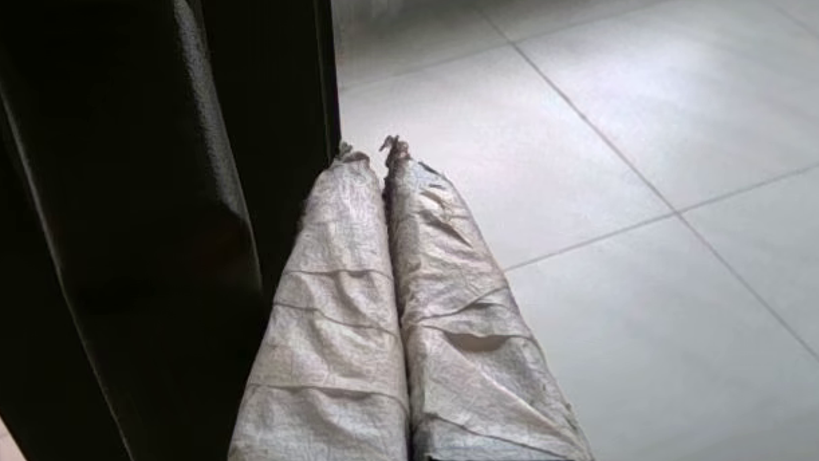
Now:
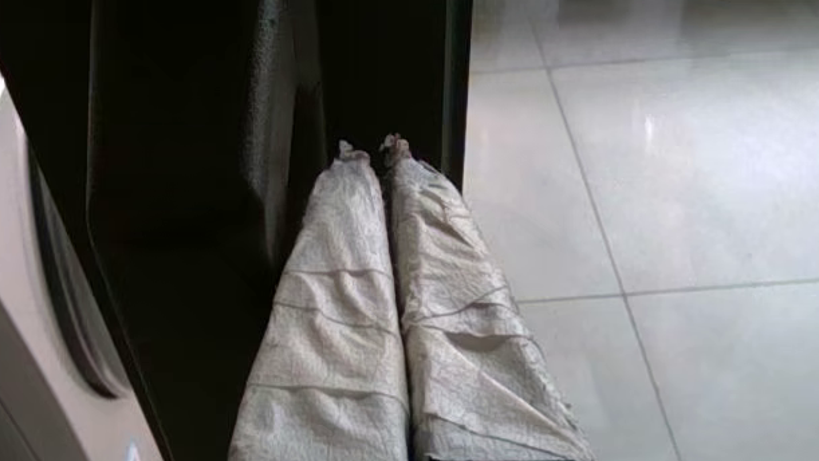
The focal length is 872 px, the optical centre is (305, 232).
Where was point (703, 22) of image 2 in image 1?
[397, 42]
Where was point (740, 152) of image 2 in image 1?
[443, 157]
